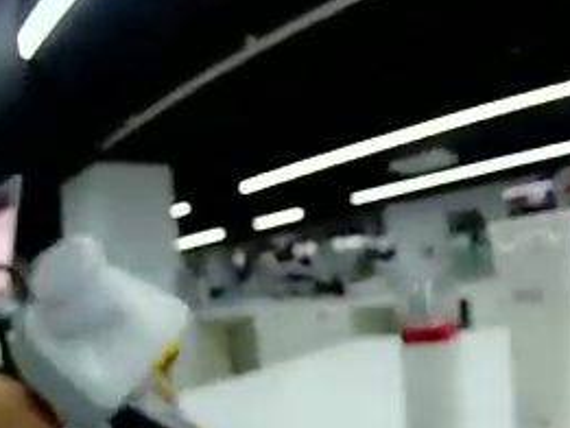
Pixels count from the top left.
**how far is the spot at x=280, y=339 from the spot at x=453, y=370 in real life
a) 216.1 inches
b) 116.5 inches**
b) 116.5 inches

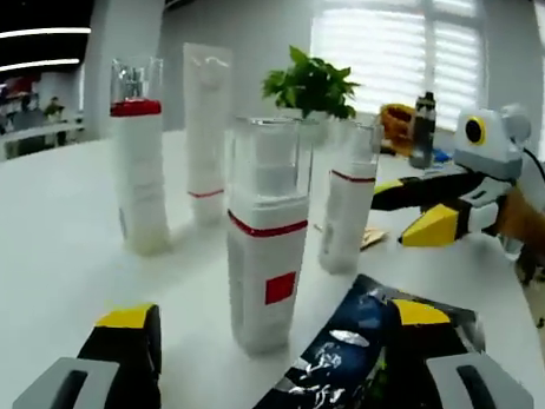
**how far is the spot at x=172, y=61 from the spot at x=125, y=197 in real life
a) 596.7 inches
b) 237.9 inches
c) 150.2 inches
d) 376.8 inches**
c) 150.2 inches

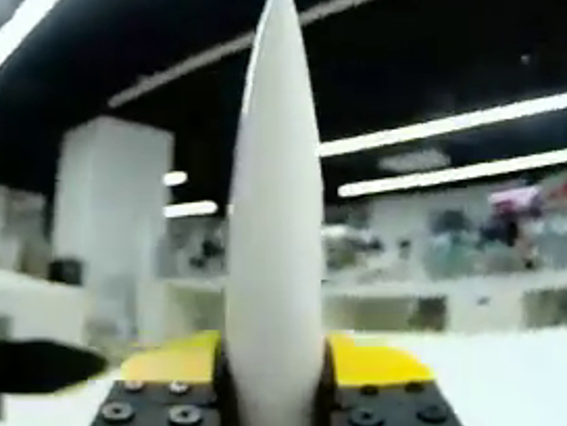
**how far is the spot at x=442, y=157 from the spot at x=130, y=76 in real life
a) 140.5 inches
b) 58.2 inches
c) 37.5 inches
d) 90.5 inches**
a) 140.5 inches

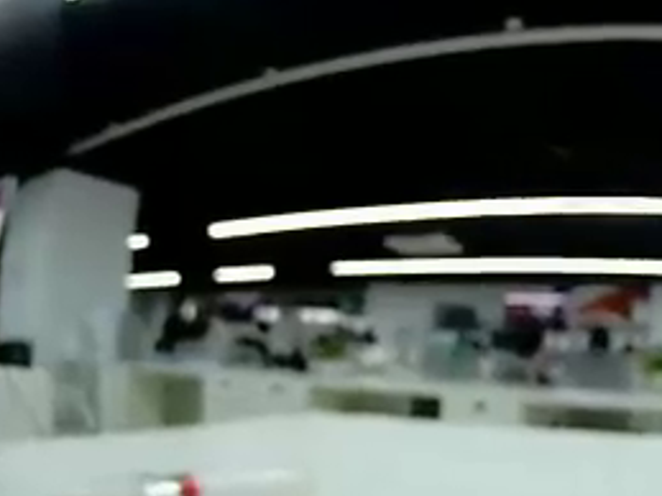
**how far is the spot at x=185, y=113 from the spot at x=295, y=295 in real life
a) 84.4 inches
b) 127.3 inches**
a) 84.4 inches

